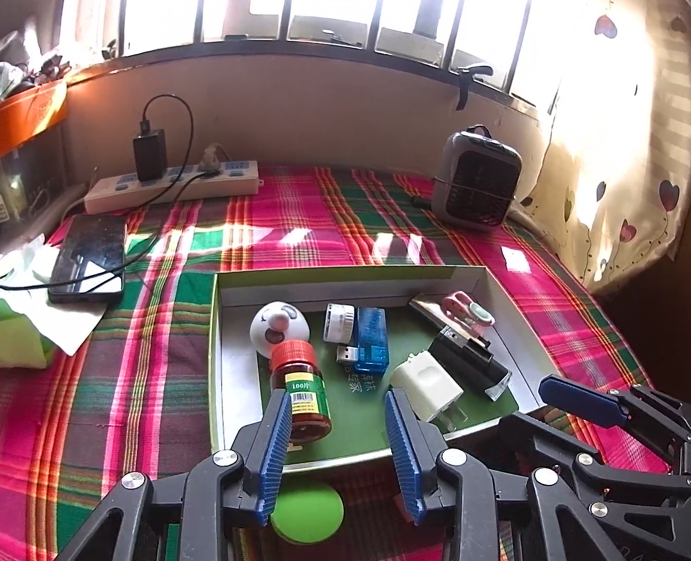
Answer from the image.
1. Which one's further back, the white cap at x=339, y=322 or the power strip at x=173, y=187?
As for the white cap at x=339, y=322 and the power strip at x=173, y=187, the farther away is the power strip.
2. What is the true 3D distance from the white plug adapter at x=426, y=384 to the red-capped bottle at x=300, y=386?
From the white plug adapter at x=426, y=384 to the red-capped bottle at x=300, y=386 it is 0.081 meters.
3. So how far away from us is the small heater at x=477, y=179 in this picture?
From the look of it, the small heater at x=477, y=179 is 0.378 meters from the camera.
